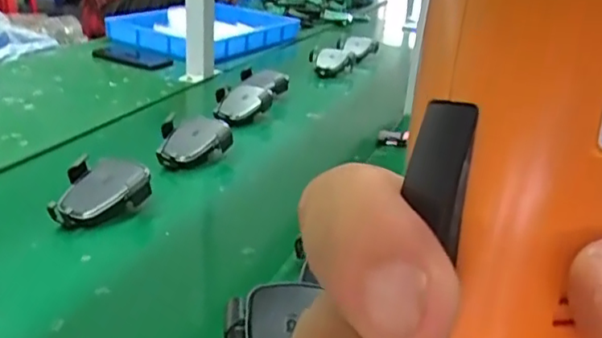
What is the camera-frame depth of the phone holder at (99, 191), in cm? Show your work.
Edges: (47, 212), (148, 167)
Real span parallel to the image plane: about 12.1 cm
Span in the image = sqrt((148 - 47)^2 + (212 - 167)^2) = 111 px
Focal length: about 600 px
Distance = focal length * real span / span in the image = 600 * 12.1 / 111 = 65.4 cm
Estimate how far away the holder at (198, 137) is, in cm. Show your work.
Edges: (161, 144), (232, 144)
Real span parallel to the image plane: about 9.6 cm
Span in the image = 232 - 161 = 71 px
Distance = focal length * real span / span in the image = 600 * 9.6 / 71 = 81.1 cm
